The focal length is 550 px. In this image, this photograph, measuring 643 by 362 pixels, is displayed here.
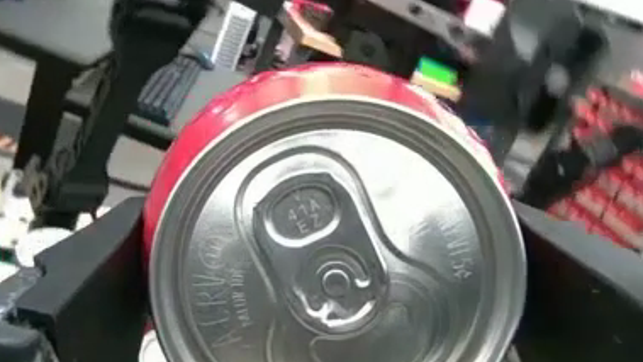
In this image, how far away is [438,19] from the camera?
0.824ft

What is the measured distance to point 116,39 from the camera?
0.553 metres

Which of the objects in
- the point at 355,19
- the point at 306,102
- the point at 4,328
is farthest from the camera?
the point at 355,19

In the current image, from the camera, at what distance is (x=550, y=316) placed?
0.087m

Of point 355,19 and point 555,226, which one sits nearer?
point 555,226

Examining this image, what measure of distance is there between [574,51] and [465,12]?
2.01 inches

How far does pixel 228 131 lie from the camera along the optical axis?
82 millimetres

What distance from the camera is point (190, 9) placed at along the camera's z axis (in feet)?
1.809

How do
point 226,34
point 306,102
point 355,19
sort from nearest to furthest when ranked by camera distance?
point 306,102
point 355,19
point 226,34

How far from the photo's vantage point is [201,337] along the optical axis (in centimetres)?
8.3

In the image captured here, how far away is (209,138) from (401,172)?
0.096 ft

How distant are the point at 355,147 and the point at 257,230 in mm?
19

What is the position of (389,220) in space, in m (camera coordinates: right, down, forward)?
(0.010, 0.006, 0.084)

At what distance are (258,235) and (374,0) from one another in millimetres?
194

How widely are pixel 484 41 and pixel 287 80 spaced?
7.28 inches

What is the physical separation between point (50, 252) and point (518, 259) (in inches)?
2.79

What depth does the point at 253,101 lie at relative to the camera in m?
0.084

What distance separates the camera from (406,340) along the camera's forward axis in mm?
86

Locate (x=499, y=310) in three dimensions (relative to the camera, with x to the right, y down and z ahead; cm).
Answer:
(2.7, 1.9, 8.8)

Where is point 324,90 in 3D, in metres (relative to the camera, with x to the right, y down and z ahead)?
(0.000, -0.014, 0.083)

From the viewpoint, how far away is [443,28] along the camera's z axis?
0.252 metres

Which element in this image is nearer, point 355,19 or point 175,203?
point 175,203
